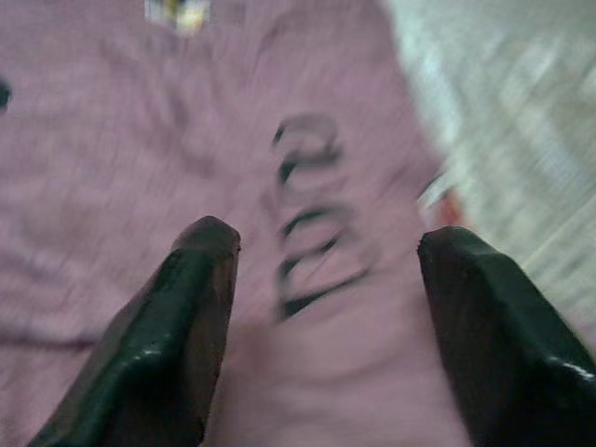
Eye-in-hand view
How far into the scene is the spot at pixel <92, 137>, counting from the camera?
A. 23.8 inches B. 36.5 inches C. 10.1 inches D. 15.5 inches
C
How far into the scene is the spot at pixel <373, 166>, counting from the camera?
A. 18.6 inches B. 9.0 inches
B
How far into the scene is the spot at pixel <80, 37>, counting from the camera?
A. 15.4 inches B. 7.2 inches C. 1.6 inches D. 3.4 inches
A
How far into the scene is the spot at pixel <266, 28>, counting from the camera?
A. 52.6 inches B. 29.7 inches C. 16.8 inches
C
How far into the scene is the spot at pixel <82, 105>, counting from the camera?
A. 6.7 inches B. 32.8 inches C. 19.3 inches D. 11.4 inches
D
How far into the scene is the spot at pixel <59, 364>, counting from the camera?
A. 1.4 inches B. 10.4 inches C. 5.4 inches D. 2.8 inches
C
